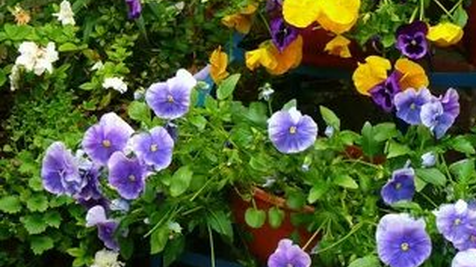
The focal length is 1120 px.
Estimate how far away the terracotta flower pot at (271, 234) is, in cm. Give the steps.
Endpoints: (233, 190), (268, 257)
Physical span ~ 15.9 cm
Span in the image = sqrt((268 - 233)**2 + (257 - 190)**2) = 76 px
Distance from the camera = focal length * physical span / span in the image = 1120 * 15.9 / 76 = 234.3 cm
